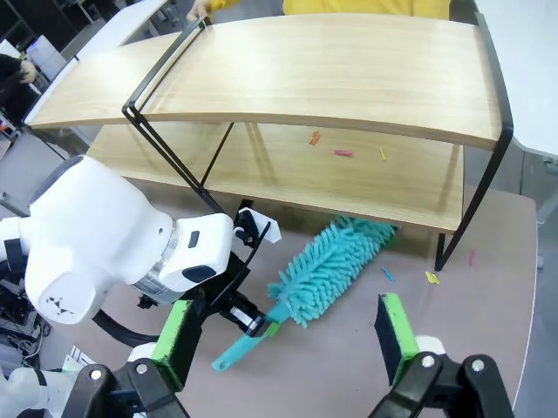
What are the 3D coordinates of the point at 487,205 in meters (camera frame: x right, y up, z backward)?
(0.402, 0.018, -0.518)

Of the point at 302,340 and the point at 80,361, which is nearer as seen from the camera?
the point at 302,340

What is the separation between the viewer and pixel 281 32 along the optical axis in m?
0.36

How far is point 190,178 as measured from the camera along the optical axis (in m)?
0.49

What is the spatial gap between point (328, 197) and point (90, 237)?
308 millimetres

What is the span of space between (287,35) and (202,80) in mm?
121

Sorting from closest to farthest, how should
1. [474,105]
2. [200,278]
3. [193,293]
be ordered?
[474,105]
[200,278]
[193,293]

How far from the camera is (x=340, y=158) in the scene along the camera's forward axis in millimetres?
462

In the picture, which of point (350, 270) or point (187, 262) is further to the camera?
point (350, 270)

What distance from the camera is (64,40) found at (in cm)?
319.4

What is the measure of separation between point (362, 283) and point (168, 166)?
1.346 feet

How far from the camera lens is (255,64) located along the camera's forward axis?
0.34 meters

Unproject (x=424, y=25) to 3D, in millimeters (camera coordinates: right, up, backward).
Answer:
(178, 234, -311)

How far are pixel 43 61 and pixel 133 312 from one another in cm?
227.3

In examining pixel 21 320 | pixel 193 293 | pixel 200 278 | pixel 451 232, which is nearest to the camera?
pixel 200 278

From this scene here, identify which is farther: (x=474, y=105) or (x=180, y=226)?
(x=180, y=226)

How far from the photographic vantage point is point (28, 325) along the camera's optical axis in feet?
5.16

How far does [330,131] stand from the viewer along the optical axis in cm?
49.1

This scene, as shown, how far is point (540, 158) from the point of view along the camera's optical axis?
111.7cm

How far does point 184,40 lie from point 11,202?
5.798 feet

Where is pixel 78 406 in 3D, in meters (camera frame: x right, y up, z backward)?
(-0.062, -0.059, -0.070)

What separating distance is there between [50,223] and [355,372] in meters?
0.47

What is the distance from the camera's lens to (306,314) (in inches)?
18.52
